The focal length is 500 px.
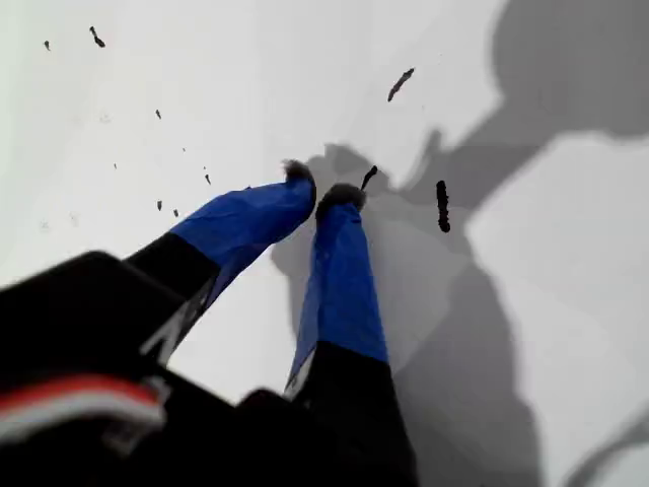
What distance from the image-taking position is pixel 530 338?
0.17 m

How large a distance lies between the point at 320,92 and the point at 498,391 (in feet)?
0.41

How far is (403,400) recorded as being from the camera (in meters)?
0.20

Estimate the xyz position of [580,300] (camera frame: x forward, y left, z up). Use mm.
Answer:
(158, -81, -18)

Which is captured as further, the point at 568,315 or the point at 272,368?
the point at 272,368

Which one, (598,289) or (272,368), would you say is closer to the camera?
(598,289)

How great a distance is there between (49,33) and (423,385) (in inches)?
9.18

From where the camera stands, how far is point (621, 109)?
0.14 metres

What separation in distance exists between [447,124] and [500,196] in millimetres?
29

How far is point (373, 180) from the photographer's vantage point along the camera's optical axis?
0.589ft

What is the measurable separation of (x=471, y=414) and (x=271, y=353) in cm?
8.8

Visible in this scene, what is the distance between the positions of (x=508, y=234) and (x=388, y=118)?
5.6cm

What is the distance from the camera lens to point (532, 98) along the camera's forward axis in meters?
0.15

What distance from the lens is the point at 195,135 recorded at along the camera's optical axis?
0.21m

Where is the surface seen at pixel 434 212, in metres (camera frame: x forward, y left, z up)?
(0.172, -0.039, 0.011)

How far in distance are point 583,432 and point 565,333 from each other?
3.6cm

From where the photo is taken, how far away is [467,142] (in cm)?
16.1

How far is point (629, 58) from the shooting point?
0.445ft

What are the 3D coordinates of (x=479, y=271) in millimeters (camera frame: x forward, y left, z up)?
(170, -54, -9)

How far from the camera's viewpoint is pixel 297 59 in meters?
0.18
